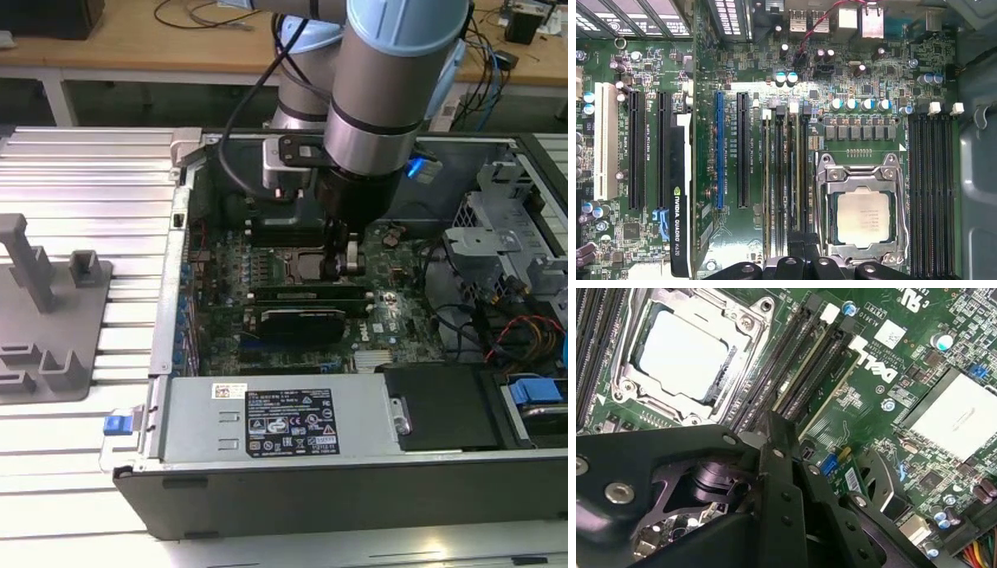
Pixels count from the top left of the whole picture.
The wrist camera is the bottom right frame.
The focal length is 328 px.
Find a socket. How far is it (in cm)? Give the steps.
Position in the image: (689, 351)
Endpoints: (626, 326), (750, 368)
Size in pixels = sqrt((750 - 626)^2 + (368 - 326)^2) = 131 px
Real size ≈ 7.5 cm
Distance from the camera = focal length * real size / size in pixels = 328 * 7.5 / 131 = 18.8 cm
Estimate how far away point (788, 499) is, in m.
0.097
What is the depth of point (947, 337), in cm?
16.9
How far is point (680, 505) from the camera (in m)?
0.105
